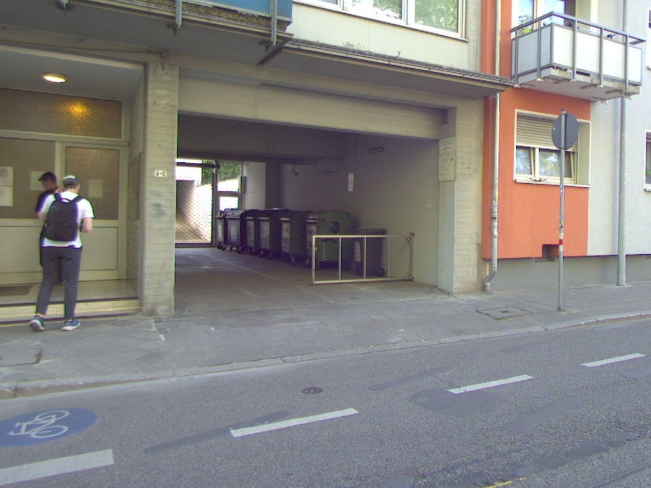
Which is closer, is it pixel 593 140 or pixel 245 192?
pixel 593 140

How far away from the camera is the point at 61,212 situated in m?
6.71

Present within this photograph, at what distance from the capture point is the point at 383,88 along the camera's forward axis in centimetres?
919

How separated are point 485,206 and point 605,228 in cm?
345

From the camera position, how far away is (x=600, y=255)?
11532mm

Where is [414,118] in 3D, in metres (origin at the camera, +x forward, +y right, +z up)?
(10.06, 1.68, 2.29)

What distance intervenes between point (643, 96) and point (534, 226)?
14.6 ft

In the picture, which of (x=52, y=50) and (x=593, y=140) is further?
(x=593, y=140)

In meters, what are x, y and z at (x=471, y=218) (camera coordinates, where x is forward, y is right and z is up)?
(10.00, 2.77, 0.46)

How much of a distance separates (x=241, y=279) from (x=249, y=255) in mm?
5656

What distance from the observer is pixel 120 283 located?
398 inches

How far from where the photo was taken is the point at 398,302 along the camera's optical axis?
885 cm

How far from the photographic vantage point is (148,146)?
770 cm

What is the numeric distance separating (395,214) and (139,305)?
6053mm

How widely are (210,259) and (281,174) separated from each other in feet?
17.3

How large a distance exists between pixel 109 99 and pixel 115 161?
103 centimetres

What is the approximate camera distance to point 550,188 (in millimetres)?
10539

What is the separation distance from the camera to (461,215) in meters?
9.90

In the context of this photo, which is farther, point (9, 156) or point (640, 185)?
point (640, 185)

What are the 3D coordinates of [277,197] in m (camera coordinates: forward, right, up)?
(19.59, -1.66, 1.61)

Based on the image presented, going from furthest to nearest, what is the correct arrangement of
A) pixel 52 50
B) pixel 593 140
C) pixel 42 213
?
1. pixel 593 140
2. pixel 52 50
3. pixel 42 213

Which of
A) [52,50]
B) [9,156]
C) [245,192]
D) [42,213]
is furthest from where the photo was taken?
[245,192]

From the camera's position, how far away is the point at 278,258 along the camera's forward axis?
15418 millimetres
